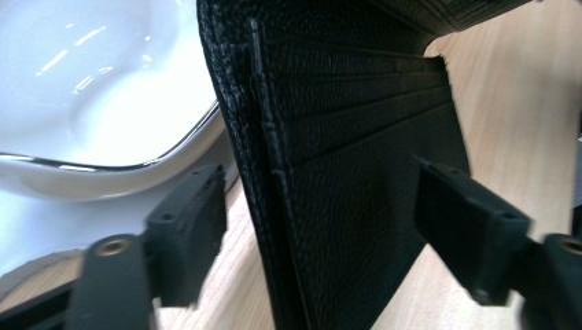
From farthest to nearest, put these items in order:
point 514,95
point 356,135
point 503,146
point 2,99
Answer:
point 514,95
point 503,146
point 2,99
point 356,135

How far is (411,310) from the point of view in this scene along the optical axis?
0.17 meters

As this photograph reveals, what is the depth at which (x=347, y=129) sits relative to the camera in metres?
0.09

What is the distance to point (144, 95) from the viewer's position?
185mm

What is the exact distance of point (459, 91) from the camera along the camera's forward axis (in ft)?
0.81

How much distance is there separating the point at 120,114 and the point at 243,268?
11.8 cm

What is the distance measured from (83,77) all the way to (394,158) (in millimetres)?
184

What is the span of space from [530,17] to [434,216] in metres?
0.34

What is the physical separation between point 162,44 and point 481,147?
0.24 m

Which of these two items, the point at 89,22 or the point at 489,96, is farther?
the point at 489,96

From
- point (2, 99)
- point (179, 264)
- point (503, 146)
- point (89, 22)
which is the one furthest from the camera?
point (503, 146)

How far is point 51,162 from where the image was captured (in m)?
0.10

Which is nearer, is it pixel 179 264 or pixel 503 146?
pixel 179 264

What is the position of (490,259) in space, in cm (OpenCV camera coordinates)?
(4.4, 2.1, 6.6)

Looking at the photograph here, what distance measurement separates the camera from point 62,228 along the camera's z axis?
153mm

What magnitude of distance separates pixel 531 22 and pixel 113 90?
0.38 m

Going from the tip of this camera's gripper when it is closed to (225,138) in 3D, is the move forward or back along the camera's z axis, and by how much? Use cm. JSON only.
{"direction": "forward", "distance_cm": 7.3}

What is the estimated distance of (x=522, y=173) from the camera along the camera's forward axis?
0.727 feet

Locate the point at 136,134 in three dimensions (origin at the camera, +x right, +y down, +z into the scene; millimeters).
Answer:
(-93, -19, 178)

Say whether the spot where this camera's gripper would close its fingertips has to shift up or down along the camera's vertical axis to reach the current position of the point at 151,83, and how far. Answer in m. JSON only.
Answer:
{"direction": "up", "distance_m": 0.059}

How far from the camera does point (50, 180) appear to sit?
0.334 ft

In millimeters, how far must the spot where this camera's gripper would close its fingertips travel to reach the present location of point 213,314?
99

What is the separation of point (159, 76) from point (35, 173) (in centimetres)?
11.1

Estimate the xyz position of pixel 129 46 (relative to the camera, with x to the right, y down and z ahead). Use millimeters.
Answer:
(-101, -74, 185)

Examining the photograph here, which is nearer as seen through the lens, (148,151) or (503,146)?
(148,151)

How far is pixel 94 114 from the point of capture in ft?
0.58

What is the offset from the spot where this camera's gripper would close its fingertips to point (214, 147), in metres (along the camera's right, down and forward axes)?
(-0.057, -0.018, 0.070)
